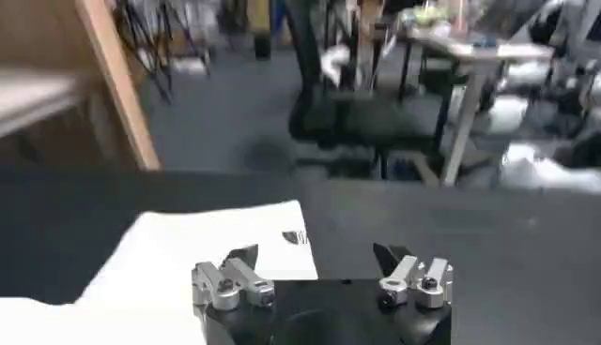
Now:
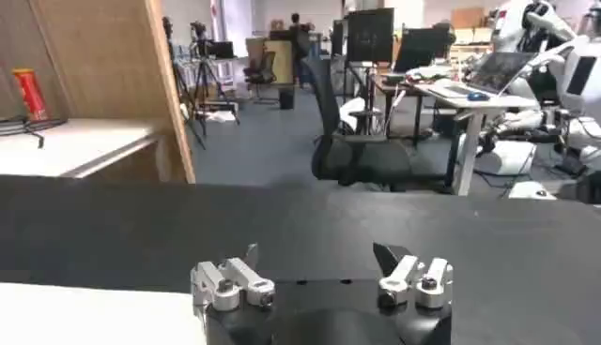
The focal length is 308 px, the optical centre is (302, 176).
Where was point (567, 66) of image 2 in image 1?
[588, 10]
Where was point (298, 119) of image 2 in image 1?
[275, 71]
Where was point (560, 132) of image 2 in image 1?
[580, 89]
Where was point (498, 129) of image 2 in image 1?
[498, 84]
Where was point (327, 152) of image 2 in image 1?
[306, 111]
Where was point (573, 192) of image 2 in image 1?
[570, 155]
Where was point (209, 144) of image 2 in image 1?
[176, 99]
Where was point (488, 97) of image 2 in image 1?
[497, 46]
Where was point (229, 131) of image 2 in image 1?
[199, 84]
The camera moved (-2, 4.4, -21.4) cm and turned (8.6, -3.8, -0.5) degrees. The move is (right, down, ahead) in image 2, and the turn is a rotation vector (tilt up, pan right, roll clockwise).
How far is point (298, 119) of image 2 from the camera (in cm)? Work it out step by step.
Match in image 1: (275, 71)
Lens distortion: small
Corrected for the turn = (275, 71) rotated by (-8.6, 3.8, 0.5) degrees = (297, 121)
Shift in y = 121 − 119 = 2 px, too small to triangulate
Depth ≈ 465.5 cm
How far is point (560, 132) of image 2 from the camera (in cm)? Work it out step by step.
Match in image 1: (580, 89)
Lens distortion: small
Corrected for the turn = (580, 89) rotated by (-8.6, 3.8, 0.5) degrees = (610, 136)
Shift in x = 610 − 560 = 50 px
Pixels from centre = 610 − 302 = 308 px
Depth = (focal length × move right − pixels from centre × move ahead) / shift = (308 × (-2) − 308 × (-21.4)) / 50 = (-616 − (-6591.2)) / 50 = 5975.2 / 50 = 119.5 cm
